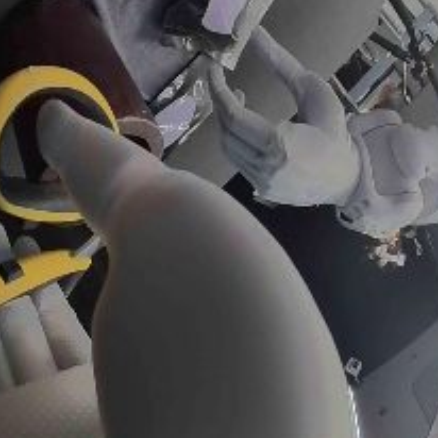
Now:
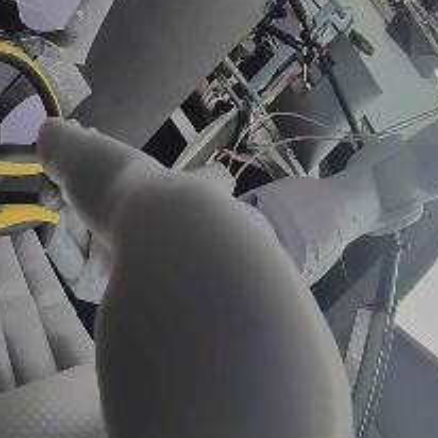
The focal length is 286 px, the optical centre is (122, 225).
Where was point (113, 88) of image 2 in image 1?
[248, 95]
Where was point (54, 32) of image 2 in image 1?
[223, 35]
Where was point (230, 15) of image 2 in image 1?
[352, 27]
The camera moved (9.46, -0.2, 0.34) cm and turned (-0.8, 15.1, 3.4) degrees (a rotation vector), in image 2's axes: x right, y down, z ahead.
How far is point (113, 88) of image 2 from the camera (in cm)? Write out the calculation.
Match in image 1: (248, 95)
Lens distortion: too large to triangulate
Estimated depth ≈ 45.8 cm
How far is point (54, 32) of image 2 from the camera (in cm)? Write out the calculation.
Match in image 1: (223, 35)
Lens distortion: too large to triangulate
Estimated depth ≈ 28.9 cm
